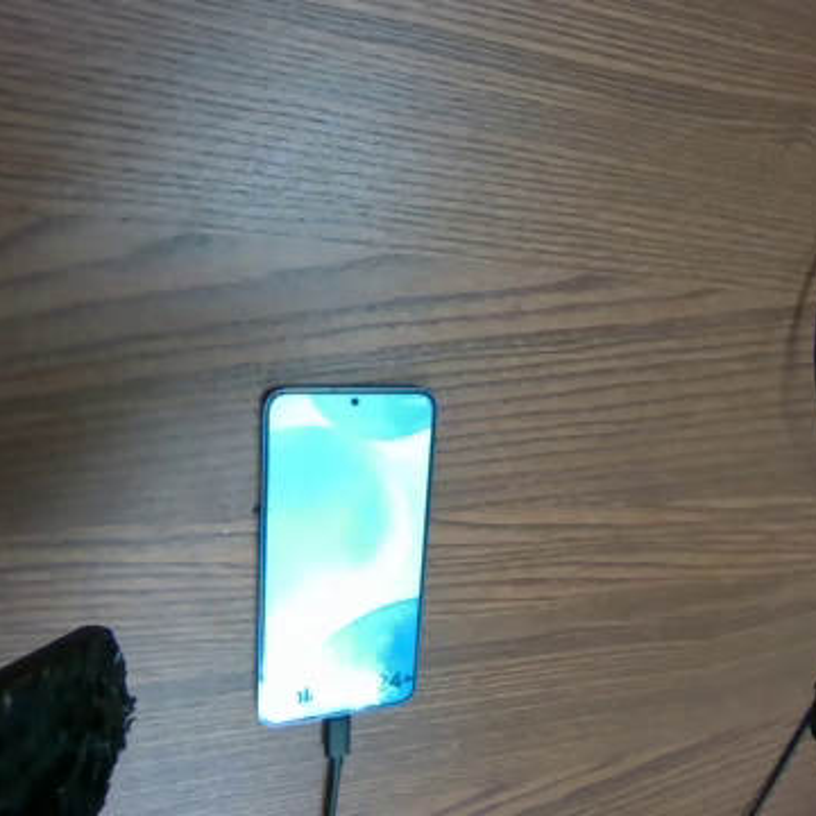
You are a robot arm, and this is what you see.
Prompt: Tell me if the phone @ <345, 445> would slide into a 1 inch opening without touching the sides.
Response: No

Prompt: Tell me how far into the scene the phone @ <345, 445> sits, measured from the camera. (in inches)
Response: About 12.6 inches

